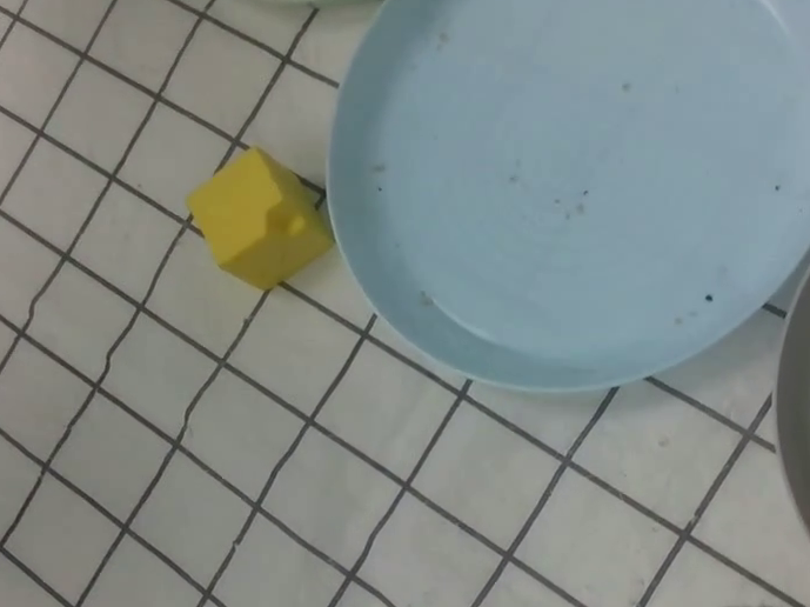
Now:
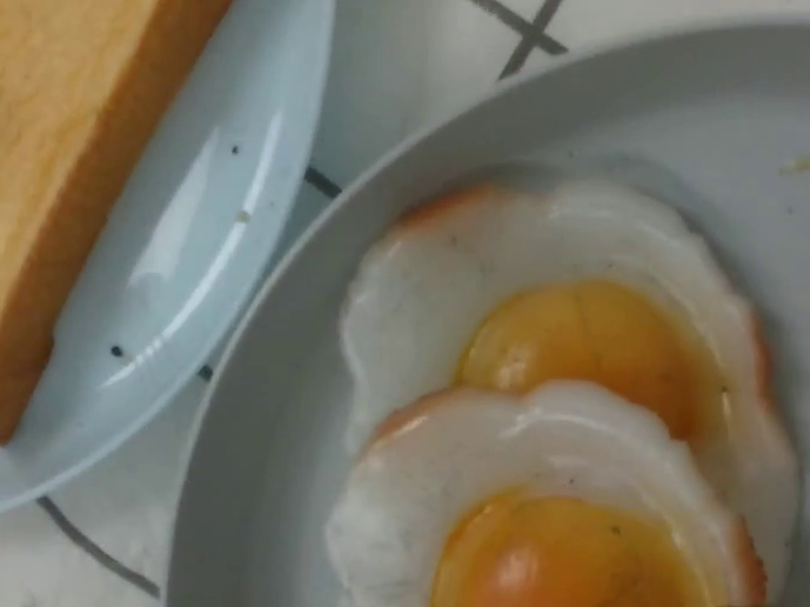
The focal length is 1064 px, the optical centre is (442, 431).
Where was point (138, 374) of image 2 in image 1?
[724, 309]
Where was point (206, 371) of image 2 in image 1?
[767, 306]
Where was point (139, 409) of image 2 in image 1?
[744, 315]
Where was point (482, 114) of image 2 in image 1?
out of view
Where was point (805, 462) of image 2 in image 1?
out of view
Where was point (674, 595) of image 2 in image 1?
out of view
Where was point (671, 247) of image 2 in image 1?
out of view
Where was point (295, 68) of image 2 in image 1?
out of view
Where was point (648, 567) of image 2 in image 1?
out of view
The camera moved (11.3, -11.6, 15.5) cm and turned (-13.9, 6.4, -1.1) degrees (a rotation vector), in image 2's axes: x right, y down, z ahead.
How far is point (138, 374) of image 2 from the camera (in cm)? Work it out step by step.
In image 1: (724, 309)
Lens distortion: small
Without the rotation = (724, 309) rotated by (13.9, -6.4, 1.1) degrees = (617, 45)
Parallax in x = 617 - 138 = 479 px
Pixels from centre = 617 - 442 = 175 px
Depth = (focal length · move right - pixels from centre · move ahead) / parallax = (1064 · 11.3 - 175 · 15.5) / 479 = (12023.2 - 2712.5) / 479 = 9310.7 / 479 = 19.4 cm
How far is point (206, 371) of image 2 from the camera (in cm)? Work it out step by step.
In image 1: (767, 306)
Lens distortion: small
Without the rotation = (767, 306) rotated by (13.9, -6.4, 1.1) degrees = (660, 44)
Parallax in x = 660 - 206 = 454 px
Pixels from centre = 660 - 442 = 218 px
Depth = (focal length · move right - pixels from centre · move ahead) / parallax = (1064 · 11.3 - 218 · 15.5) / 454 = (12023.2 - 3379) / 454 = 8644.2 / 454 = 19.0 cm
